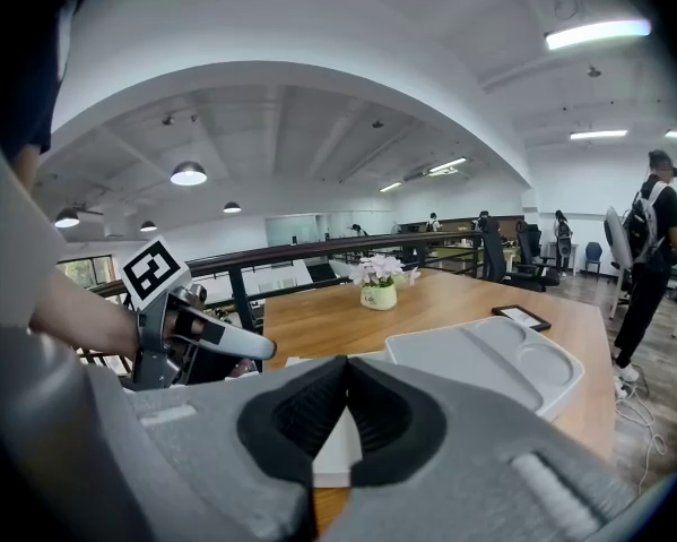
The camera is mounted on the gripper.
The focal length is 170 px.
Please determine how far apart the surface at [202, 246] and the surface at [408, 311] are. Approximately 6.28 m
For this image, is the surface at [202, 246] less than 10 m away from the camera? Yes
What's the camera depth reading for the surface at [384, 318]? Approximately 0.50 m
